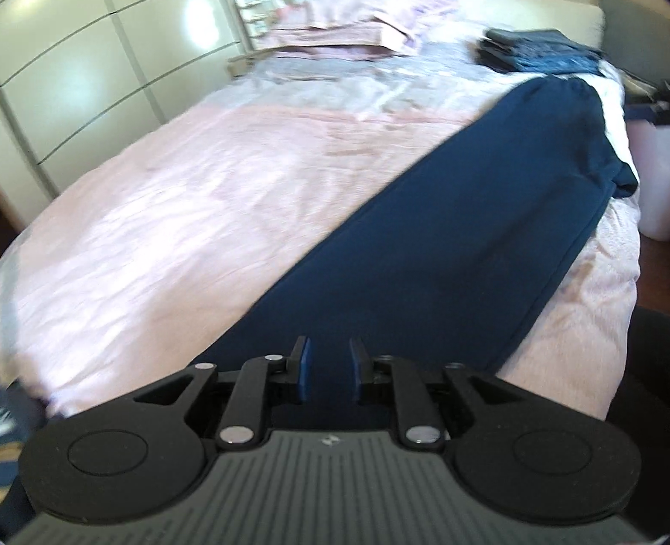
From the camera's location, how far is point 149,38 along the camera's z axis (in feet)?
4.050

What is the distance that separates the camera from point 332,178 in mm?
413

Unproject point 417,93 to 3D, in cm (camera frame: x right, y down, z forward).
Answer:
(17.2, -37.2, 57.3)

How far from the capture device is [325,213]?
0.360 meters

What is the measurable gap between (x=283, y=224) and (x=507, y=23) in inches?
47.29

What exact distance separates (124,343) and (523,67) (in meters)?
0.946

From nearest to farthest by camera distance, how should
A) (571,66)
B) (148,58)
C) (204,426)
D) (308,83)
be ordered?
(204,426)
(571,66)
(308,83)
(148,58)

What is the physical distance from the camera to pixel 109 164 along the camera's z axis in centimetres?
83.6

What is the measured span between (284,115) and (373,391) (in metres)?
0.719

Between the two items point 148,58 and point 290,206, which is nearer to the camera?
point 290,206

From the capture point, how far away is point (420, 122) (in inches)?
18.77

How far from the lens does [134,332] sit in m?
0.307

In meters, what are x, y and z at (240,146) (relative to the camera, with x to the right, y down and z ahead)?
(-0.197, -0.261, 0.603)

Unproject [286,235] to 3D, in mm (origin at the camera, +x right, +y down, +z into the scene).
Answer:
(-54, -42, 353)

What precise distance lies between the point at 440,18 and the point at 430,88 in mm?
601

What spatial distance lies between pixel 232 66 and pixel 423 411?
2.235 metres

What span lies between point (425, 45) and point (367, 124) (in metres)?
0.577

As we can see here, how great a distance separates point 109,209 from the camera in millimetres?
585

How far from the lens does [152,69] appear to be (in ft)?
4.456

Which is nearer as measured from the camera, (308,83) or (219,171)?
(219,171)

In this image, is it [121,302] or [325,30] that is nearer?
[121,302]

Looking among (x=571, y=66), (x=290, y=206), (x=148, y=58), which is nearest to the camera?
(x=290, y=206)

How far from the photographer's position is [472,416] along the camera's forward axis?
0.214 ft
